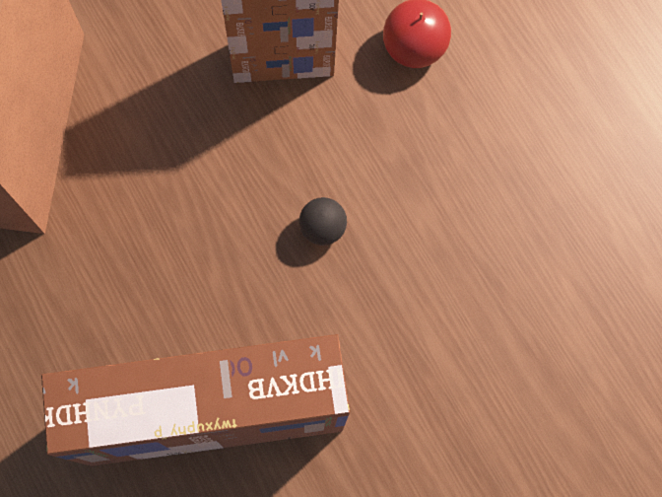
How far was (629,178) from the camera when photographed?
0.97 metres

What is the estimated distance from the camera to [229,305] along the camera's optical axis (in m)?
0.93

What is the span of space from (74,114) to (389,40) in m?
0.30

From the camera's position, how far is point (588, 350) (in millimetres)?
928

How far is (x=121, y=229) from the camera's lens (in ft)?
3.10

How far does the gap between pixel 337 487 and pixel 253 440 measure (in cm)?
8.7

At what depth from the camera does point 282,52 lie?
0.93m

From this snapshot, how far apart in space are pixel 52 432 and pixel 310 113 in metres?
0.39

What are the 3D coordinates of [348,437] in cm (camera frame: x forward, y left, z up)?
(90.3, -1.5, -16.3)

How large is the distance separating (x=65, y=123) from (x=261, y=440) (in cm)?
34.8

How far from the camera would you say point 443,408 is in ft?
2.99

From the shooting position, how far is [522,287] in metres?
0.94

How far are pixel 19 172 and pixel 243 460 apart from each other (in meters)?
0.31

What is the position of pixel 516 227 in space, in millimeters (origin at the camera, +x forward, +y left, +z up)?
(955, -168, 19)

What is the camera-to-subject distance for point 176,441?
0.78 meters

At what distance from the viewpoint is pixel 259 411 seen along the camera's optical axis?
750 millimetres

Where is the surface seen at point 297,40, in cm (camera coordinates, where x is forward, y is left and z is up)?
(91.0, 3.0, 18.1)
